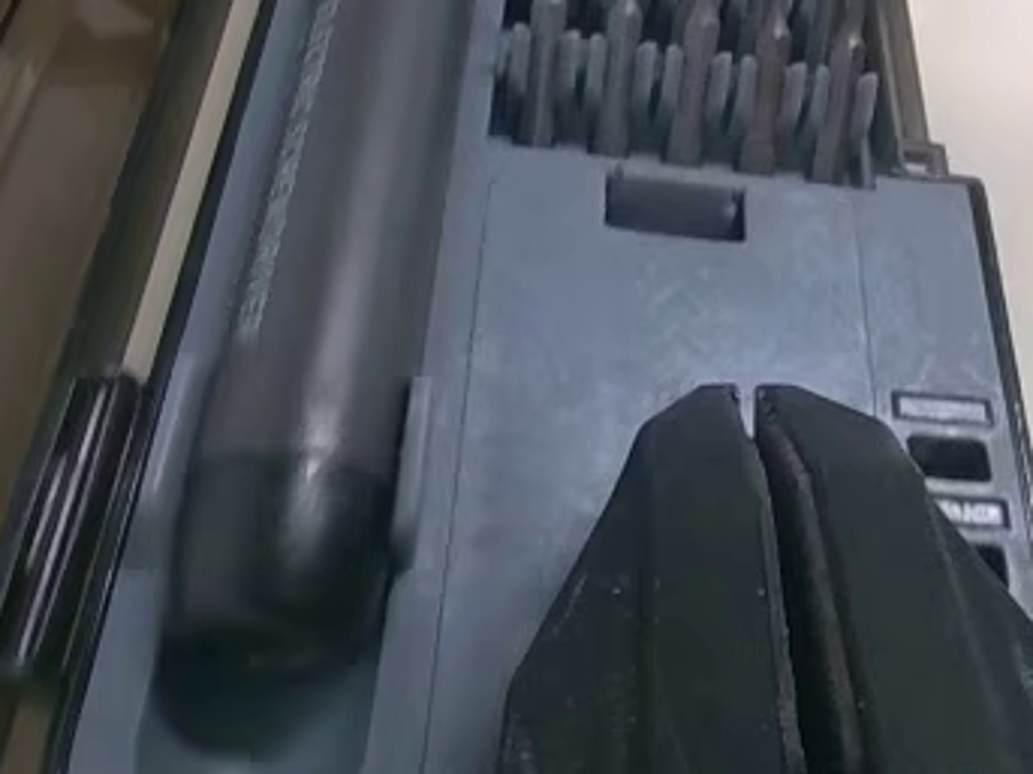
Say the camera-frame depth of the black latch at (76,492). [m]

0.103 meters

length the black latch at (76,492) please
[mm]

27 millimeters

